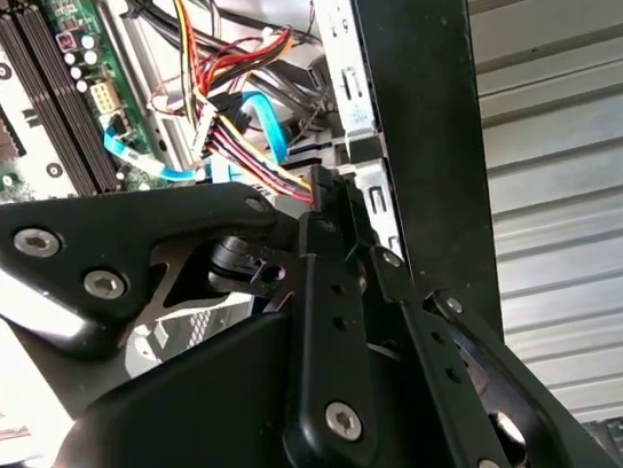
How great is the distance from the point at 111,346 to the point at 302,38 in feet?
0.908

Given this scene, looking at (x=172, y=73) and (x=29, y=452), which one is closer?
(x=29, y=452)

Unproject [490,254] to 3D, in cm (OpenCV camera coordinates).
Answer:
(7.4, 0.8, 18.9)

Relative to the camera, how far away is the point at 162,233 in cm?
8.8

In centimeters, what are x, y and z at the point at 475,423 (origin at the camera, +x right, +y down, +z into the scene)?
(2.8, 3.3, 7.9)

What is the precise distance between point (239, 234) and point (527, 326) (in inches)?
15.45

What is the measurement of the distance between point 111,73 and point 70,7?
0.046 m

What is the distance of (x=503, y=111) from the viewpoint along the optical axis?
33.7cm

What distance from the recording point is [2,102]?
1.035 ft

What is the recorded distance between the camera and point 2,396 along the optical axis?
71 millimetres

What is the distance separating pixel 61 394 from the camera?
6.4cm

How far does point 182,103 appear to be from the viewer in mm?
307

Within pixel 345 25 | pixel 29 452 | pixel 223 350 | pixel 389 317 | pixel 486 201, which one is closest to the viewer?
pixel 223 350

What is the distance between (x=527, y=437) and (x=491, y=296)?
107mm

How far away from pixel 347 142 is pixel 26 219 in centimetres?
12.4

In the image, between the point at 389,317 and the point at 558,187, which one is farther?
the point at 558,187

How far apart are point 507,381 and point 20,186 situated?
1.214ft

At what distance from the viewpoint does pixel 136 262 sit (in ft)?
0.258

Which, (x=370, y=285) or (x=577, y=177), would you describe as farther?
(x=577, y=177)

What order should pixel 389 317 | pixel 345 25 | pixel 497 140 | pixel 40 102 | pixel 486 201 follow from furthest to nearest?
1. pixel 497 140
2. pixel 40 102
3. pixel 486 201
4. pixel 345 25
5. pixel 389 317

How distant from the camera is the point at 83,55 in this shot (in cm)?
30.0

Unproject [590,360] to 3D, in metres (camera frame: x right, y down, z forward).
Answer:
(0.269, 0.122, 0.443)

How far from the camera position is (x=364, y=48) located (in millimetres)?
155
